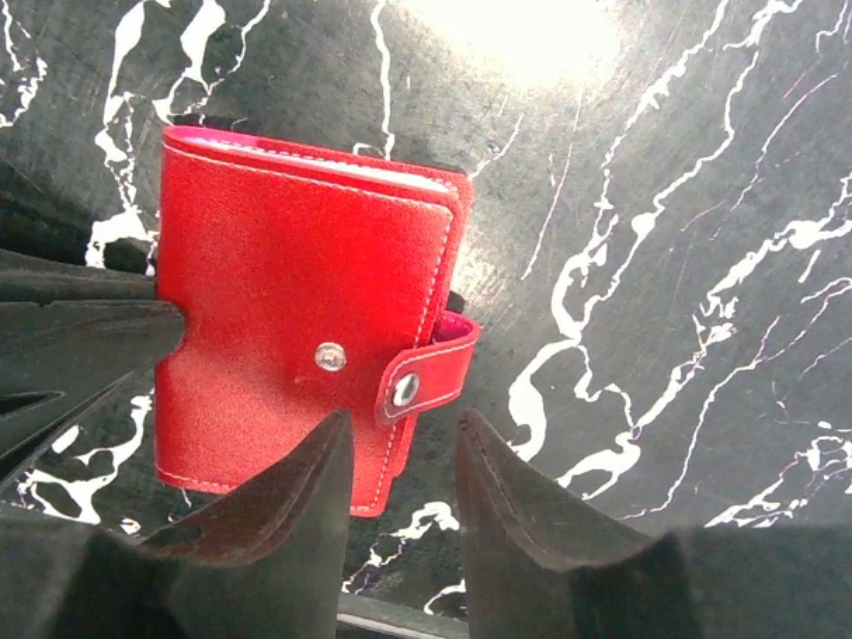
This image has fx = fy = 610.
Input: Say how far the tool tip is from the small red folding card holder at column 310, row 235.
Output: It measures 5.2 cm.
